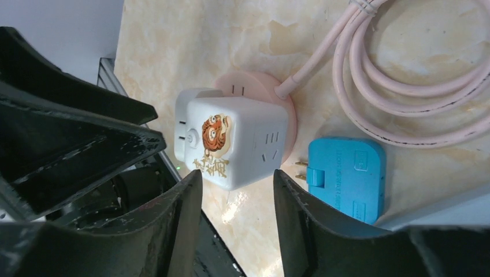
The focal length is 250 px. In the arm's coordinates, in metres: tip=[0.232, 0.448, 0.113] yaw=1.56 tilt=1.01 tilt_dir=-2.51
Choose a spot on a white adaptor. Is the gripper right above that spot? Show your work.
White adaptor: at (230, 128)
Going straight down, the gripper lands at: (304, 157)
Error right in the picture ≈ -0.010 m
Error up in the picture ≈ 0.027 m
Picture right, in the arm's axes = (cos(yaw), sin(yaw)) = (cos(1.56), sin(1.56)) = (0.011, 1.000)
Picture up, in the arm's axes = (-sin(yaw), cos(yaw)) = (-1.000, 0.011)
Move = error right × picture right + error up × picture up = -0.010 × (0.011, 1.000) + 0.027 × (-1.000, 0.011) = (-0.027, -0.010) m
Target = tip + move = (0.232, 0.448) + (-0.027, -0.010) = (0.205, 0.438) m
Length of the move = √((-0.027)² + (-0.010)²) = 0.029 m
Lined up (within 0.02 m)? 0.029 ≥ 0.02, so no
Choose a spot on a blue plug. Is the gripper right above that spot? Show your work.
Blue plug: at (346, 171)
Going straight down, the gripper lands at: (304, 157)
Error right in the picture ≈ 0.035 m
Error up in the picture ≈ -0.006 m
Picture right, in the arm's axes = (cos(yaw), sin(yaw)) = (cos(1.56), sin(1.56)) = (0.011, 1.000)
Picture up, in the arm's axes = (-sin(yaw), cos(yaw)) = (-1.000, 0.011)
Move = error right × picture right + error up × picture up = 0.035 × (0.011, 1.000) + (-0.006) × (-1.000, 0.011) = (0.006, 0.035) m
Target = tip + move = (0.232, 0.448) + (0.006, 0.035) = (0.238, 0.483) m
Length of the move = √(0.006² + 0.035²) = 0.036 m
Lined up (within 0.02 m)? 0.036 ≥ 0.02, so no
